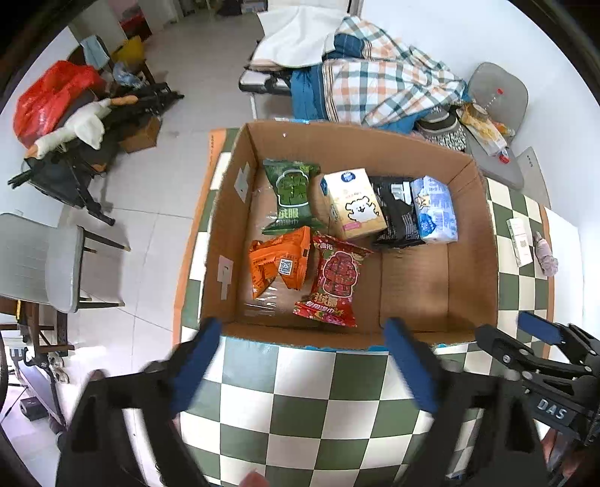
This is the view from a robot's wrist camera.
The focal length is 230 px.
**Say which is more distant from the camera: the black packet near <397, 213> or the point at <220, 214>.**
black packet near <397, 213>

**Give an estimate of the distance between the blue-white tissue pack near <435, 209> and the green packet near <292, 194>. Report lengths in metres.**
0.204

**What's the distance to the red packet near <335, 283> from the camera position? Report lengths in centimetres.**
28.2

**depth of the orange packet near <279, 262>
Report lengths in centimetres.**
25.9

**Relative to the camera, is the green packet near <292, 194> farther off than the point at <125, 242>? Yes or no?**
no

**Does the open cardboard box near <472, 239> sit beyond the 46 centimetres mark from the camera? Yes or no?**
no

